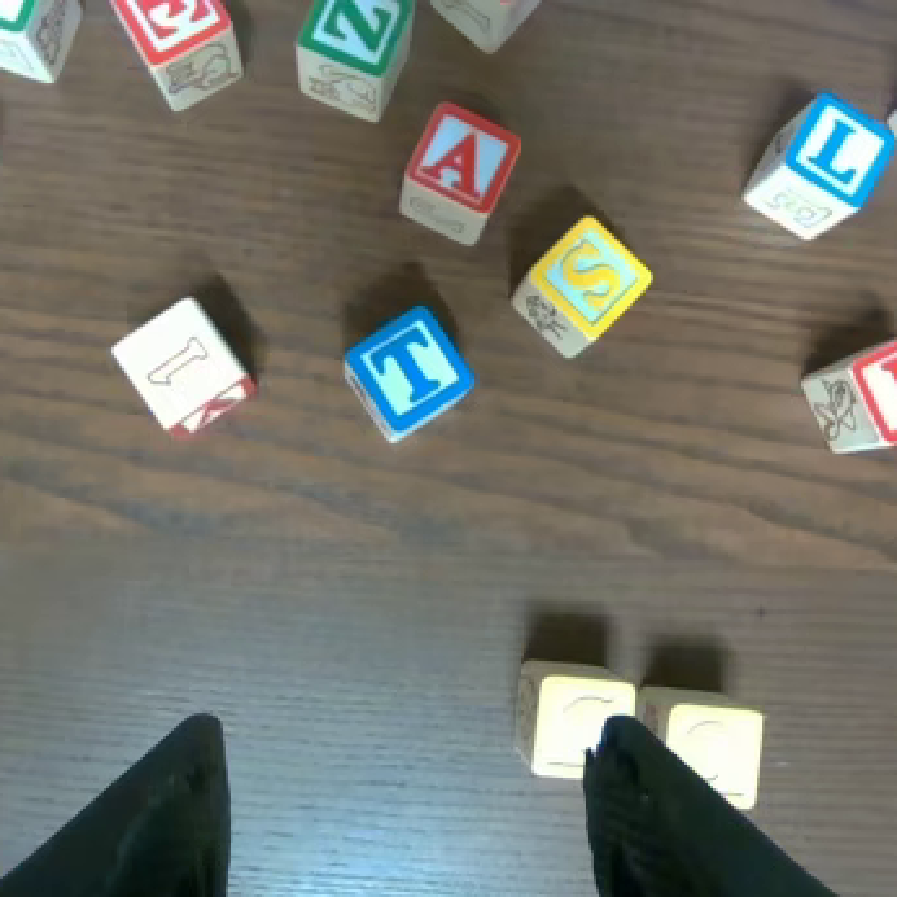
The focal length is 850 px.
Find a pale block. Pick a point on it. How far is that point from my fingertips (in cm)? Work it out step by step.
Where the fingertips would meet: at (393, 766), depth ~ 9.5 cm
Pale block: at (571, 696), depth ~ 25.6 cm
Ahead = object depth - fingertip depth = 25.6 - 9.5 = 16.1 cm
Right of the fingertips ~ 5.2 cm
Down from the fingertips ~ 3.5 cm
Total distance = sqrt(ahead**2 + right**2 + down**2) = sqrt(16.1**2 + 5.2**2 + 3.5**2) = 17.3 cm
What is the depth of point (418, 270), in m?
0.292
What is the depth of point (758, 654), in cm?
29.1
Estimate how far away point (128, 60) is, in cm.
29.1
